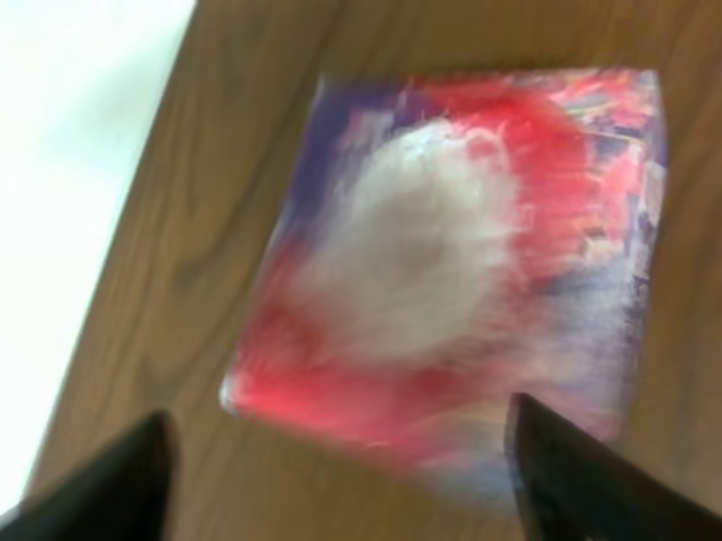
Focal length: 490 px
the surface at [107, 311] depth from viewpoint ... 30.3 cm.
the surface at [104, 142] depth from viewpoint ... 27.4 cm.
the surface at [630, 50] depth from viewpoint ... 18.8 cm.
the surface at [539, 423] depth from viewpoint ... 8.4 cm.
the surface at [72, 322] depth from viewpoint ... 30.4 cm.
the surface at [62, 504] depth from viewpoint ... 5.9 cm.
